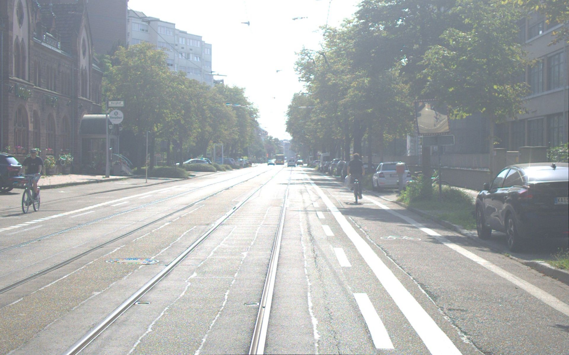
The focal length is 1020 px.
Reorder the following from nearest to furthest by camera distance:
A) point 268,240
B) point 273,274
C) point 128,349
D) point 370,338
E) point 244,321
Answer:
point 128,349 < point 370,338 < point 244,321 < point 273,274 < point 268,240

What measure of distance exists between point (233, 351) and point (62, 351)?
52.8 inches

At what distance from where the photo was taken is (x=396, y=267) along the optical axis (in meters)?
14.5

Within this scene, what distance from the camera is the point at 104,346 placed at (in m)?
8.17

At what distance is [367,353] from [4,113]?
4677 centimetres

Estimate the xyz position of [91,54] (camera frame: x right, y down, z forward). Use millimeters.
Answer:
(-13516, -8415, 71790)

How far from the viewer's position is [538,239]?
17526mm

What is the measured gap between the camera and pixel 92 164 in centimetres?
7072

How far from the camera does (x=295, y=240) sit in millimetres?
18656

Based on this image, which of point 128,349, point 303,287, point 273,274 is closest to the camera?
point 128,349

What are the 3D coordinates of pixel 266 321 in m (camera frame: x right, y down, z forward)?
(-0.15, 1.40, 9.70)

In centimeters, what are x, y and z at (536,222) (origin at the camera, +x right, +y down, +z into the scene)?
(431, 82, 1726)

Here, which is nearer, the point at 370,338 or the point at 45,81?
the point at 370,338

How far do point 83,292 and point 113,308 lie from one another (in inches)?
49.2

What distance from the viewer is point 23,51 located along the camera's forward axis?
54231 millimetres

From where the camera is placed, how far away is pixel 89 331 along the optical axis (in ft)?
29.0

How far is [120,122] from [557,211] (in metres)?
56.0

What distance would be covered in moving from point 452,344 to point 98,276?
5.89 meters

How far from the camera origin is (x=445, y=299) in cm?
1119

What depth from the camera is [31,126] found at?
56.6 meters

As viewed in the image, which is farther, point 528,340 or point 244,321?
point 244,321

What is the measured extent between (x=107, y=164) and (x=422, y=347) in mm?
63865

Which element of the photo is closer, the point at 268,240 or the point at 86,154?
the point at 268,240
